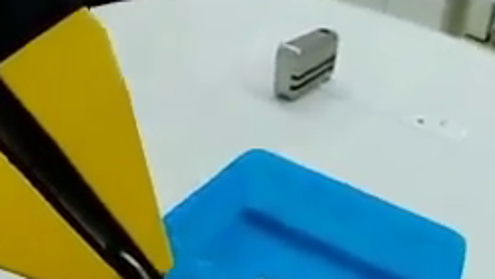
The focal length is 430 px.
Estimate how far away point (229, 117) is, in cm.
45.5
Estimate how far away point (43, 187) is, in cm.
6.7
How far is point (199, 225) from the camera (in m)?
0.27
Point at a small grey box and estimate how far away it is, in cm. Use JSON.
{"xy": [303, 59], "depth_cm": 48.1}
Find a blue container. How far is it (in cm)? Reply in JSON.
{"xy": [299, 263], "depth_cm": 27.5}
